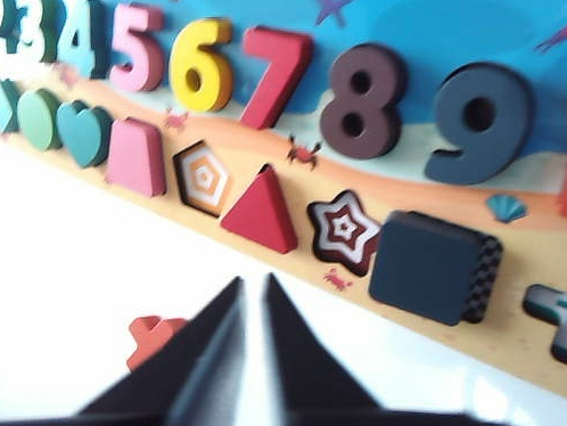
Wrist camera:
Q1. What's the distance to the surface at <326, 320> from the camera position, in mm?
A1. 223 millimeters

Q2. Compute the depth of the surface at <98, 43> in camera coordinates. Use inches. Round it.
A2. 10 inches

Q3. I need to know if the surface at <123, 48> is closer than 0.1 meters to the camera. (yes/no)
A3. No

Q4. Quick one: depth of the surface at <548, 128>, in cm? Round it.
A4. 16 centimeters

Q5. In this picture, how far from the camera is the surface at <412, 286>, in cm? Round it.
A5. 18 centimeters

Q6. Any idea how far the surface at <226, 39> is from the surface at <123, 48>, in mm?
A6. 58 millimeters

